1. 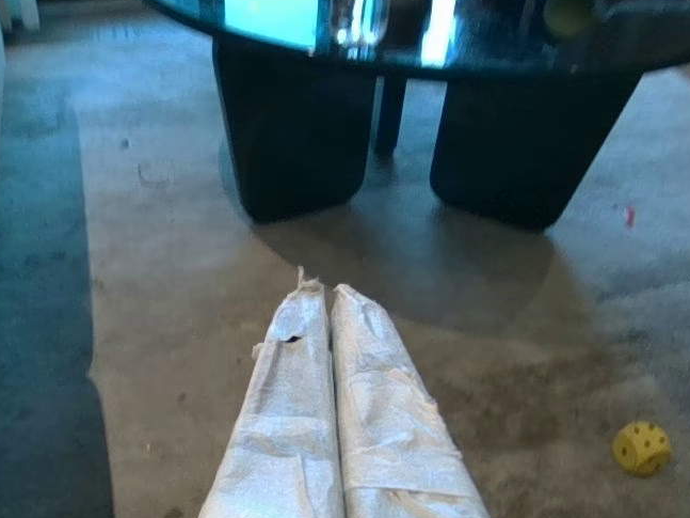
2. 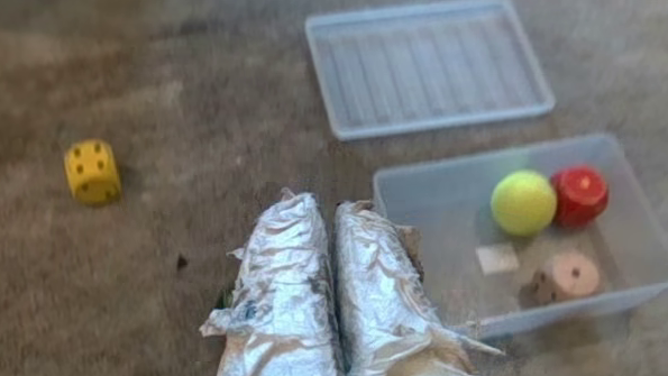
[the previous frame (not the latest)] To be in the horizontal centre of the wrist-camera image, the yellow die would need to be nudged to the left.
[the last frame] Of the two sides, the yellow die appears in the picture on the left.
